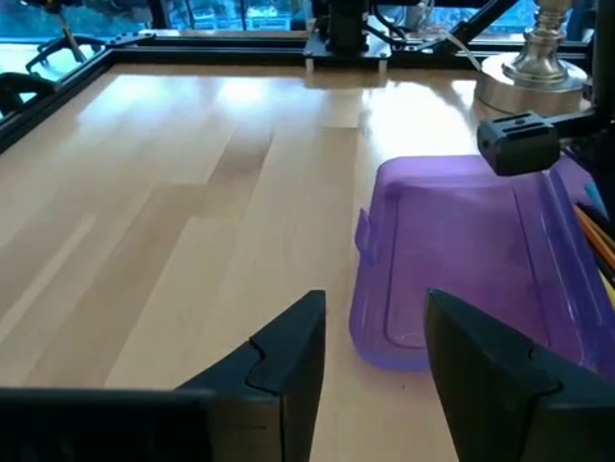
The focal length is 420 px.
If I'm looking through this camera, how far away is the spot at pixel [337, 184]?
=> ~39.2 centimeters.
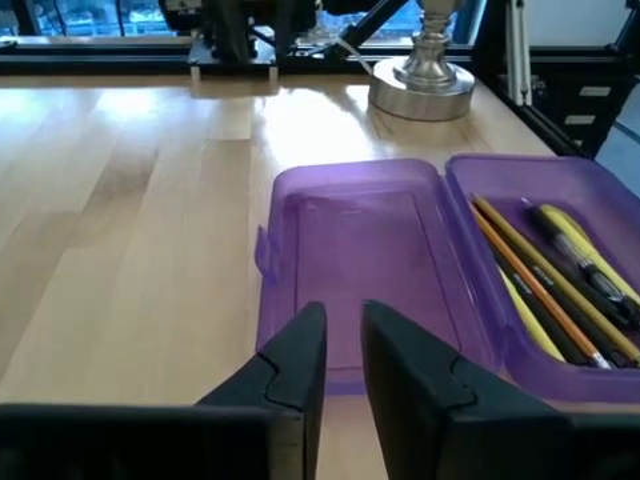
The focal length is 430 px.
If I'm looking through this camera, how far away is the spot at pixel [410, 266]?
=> ~32.1 centimeters.
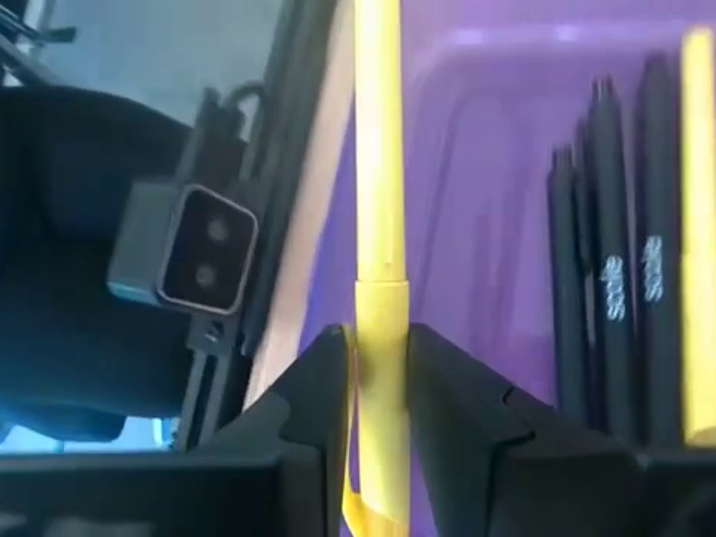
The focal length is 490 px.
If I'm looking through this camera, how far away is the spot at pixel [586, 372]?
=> ~14.8 centimeters.
